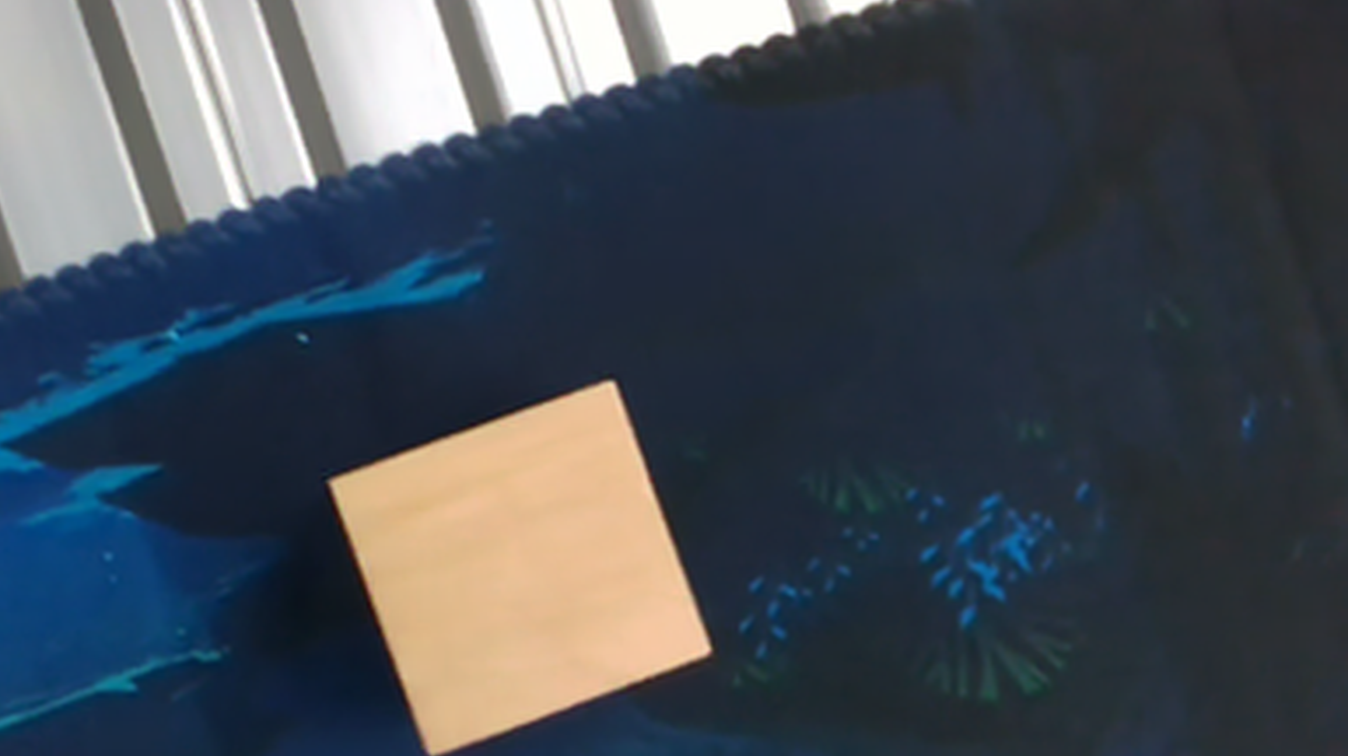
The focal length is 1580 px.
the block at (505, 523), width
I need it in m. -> About 0.060 m, judging by the image.
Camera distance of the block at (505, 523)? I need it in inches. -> I'd say 12.4 in.
